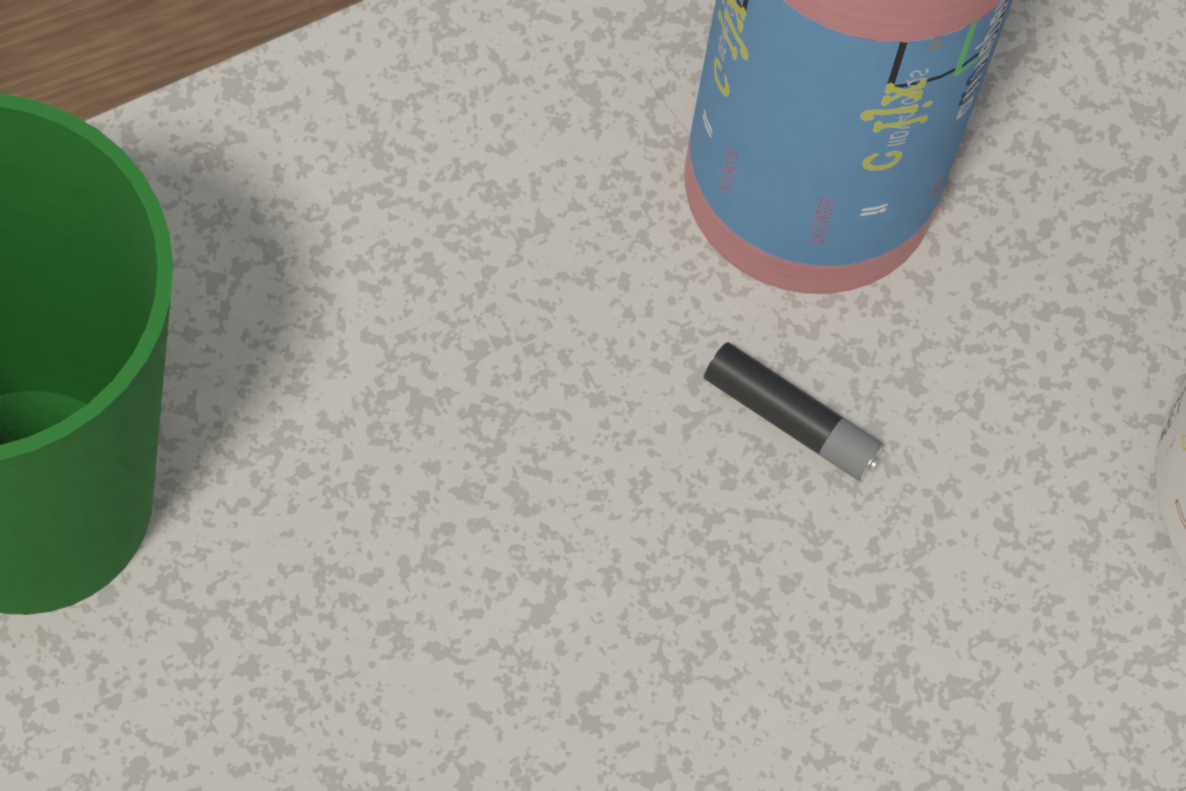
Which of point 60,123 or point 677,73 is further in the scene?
point 677,73

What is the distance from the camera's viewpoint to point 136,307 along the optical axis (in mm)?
601

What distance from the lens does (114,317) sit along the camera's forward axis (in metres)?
0.62

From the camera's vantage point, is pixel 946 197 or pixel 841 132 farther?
pixel 946 197

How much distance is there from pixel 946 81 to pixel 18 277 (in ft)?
0.66

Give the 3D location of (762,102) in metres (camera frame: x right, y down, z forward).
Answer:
(0.037, -0.063, 0.626)

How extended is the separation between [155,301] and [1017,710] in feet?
0.73

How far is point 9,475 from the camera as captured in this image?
549 mm

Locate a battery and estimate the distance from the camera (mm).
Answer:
(793,411), 667 mm

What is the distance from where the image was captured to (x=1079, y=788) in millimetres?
645

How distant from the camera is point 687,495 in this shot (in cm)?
66.8

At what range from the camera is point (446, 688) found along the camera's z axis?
64.5 cm

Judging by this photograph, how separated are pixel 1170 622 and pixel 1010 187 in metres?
0.12

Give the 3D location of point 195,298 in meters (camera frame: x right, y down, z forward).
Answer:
(-0.094, -0.023, 0.680)

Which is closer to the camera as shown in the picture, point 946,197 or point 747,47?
point 747,47

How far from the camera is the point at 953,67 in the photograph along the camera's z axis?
1.984 ft

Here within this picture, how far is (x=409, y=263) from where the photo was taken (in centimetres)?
68.8

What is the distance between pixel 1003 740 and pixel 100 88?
1.03 m
